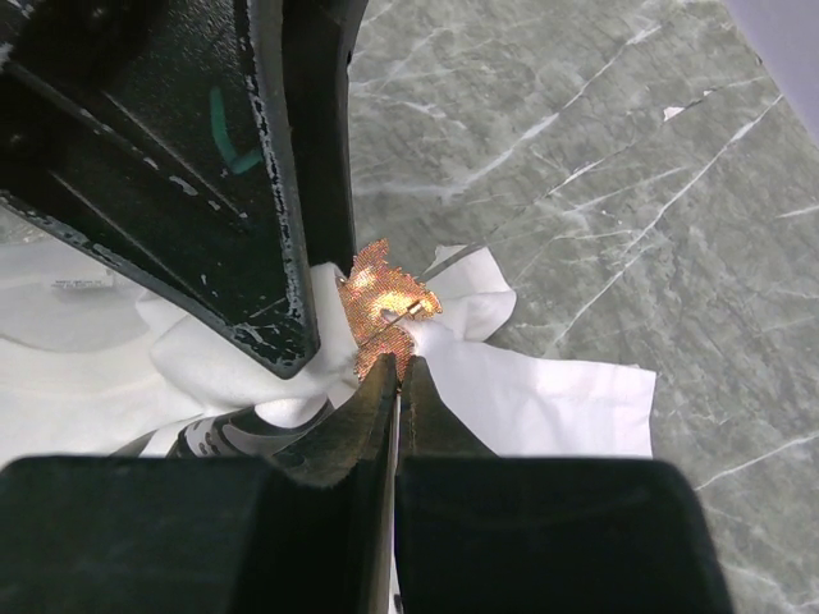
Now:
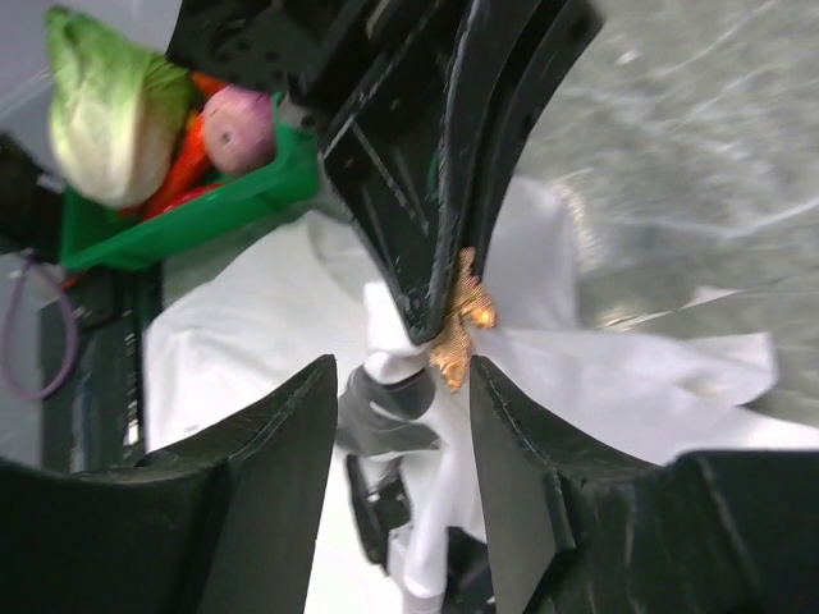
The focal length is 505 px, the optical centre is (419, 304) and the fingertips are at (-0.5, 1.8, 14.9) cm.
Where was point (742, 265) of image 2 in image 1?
[465, 220]
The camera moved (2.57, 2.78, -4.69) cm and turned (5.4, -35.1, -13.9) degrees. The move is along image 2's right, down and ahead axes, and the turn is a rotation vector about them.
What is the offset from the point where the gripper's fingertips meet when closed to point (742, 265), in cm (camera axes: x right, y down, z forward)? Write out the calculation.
Match in image 1: (465, 220)
Lens distortion: small
Corrected for the turn = (465, 220) rotated by (-5.4, 35.1, 13.9) degrees = (862, 315)
Shift in x = 862 - 742 = 120 px
Pixels from centre = 862 - 419 = 443 px
Depth = (focal length * move right - pixels from centre * move ahead) / shift = (505 * 2.57 - 443 * (-4.69)) / 120 = (1297.85 - (-2077.67)) / 120 = 3375.52 / 120 = 28.1 cm
Right of the camera ~ 18.2 cm
Down from the camera ~ -2.2 cm
Offset = (right, down, depth) - fingertips = (18.2, -2.2, 28.1) - (-0.5, 1.8, 14.9) = (18.7, -4.0, 13.2) cm
Between the fingers? no
